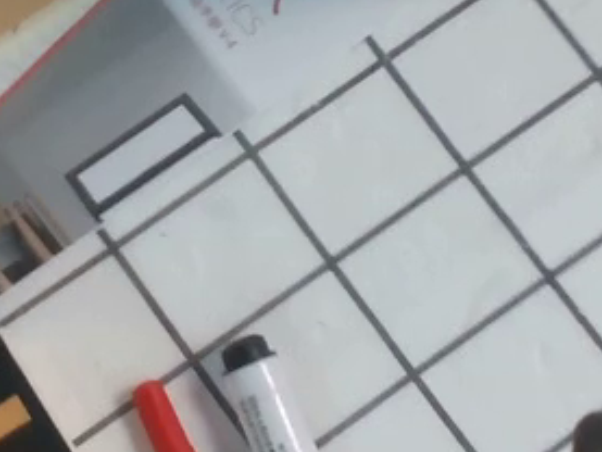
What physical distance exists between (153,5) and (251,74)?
36 mm

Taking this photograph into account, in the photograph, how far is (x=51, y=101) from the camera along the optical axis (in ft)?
1.263

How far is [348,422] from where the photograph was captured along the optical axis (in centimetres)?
37.5

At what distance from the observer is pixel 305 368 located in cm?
37.7

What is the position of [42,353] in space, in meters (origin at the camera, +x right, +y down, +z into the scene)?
(-0.073, 0.036, 0.371)

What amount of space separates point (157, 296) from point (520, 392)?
4.18 inches

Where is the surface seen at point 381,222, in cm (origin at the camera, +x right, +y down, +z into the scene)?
(2.3, -0.1, 38.7)

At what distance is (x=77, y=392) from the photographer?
0.370 metres

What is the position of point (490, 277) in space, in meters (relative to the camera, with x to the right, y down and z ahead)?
(0.054, 0.015, 0.385)

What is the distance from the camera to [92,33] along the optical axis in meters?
0.390

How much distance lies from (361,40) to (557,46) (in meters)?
0.058

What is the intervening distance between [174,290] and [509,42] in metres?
0.124

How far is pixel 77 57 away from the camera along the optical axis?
388mm

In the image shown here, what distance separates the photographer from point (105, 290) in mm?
377

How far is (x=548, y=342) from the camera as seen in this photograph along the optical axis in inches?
15.08

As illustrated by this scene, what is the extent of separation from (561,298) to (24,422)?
156 millimetres

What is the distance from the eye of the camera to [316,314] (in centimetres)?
38.0

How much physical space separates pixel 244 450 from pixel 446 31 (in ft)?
0.452
